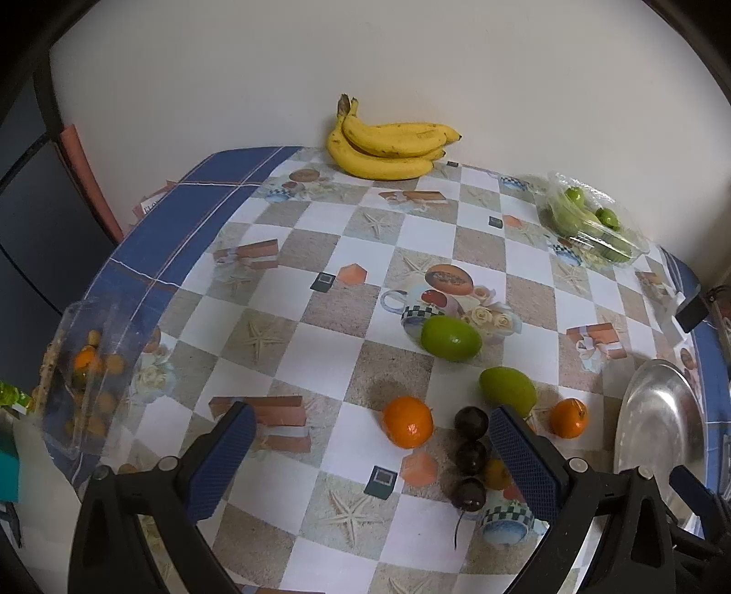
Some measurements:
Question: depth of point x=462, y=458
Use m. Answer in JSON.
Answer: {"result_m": 0.186}

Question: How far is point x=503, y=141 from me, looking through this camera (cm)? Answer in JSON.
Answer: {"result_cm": 37.4}

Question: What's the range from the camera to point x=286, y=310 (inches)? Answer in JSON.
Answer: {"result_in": 11.0}

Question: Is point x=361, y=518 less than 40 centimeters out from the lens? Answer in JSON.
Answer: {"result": true}

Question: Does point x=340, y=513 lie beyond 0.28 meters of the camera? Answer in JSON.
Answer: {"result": false}

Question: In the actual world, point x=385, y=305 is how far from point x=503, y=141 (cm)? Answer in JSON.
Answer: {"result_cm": 38.0}

